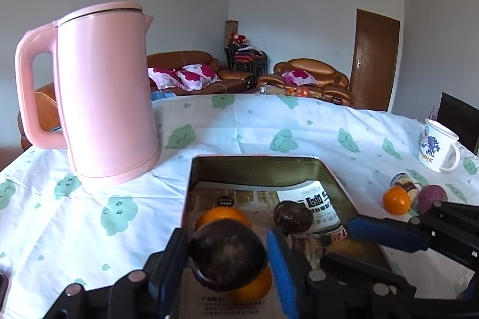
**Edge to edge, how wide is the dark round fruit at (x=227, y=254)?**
approx. 0.038 m

